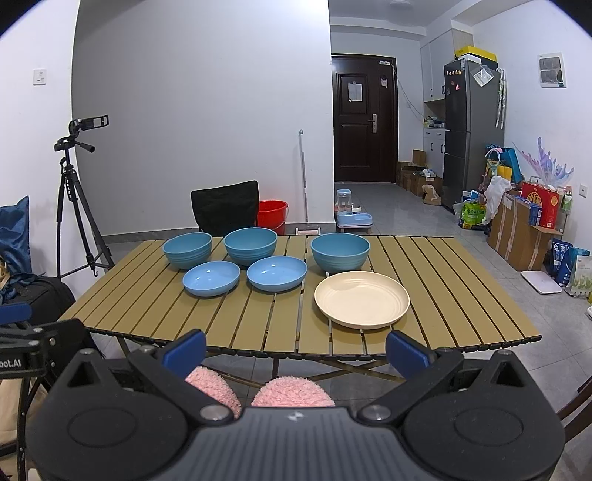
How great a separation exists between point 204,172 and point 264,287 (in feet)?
5.925

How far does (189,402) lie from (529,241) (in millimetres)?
2177

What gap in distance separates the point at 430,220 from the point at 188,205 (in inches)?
90.26

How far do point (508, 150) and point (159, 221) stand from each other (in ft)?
11.005

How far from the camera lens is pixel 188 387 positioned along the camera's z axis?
0.064m

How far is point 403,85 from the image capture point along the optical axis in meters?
3.374

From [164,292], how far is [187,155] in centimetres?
177.1

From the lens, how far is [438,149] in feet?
10.765

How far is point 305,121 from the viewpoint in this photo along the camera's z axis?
1.828 meters

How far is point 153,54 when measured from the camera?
154.5 centimetres

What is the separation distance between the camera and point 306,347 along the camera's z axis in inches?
18.08

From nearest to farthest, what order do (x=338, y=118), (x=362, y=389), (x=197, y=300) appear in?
(x=197, y=300)
(x=362, y=389)
(x=338, y=118)

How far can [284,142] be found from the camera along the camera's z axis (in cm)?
191.5

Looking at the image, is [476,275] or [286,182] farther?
[286,182]

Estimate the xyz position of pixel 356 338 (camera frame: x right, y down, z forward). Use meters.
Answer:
(0.106, 0.125, 0.471)

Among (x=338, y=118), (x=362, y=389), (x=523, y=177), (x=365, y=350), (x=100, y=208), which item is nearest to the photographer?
(x=365, y=350)

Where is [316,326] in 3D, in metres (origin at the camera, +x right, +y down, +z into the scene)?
(0.036, 0.110, 0.507)

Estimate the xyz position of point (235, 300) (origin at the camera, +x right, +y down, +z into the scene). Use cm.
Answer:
(-13.6, 7.1, 59.3)

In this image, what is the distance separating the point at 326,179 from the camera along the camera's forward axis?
6.652 ft

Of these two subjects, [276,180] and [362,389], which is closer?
[362,389]

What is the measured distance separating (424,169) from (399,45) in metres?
2.133

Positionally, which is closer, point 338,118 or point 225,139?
point 225,139

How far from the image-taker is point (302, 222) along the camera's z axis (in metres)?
2.205
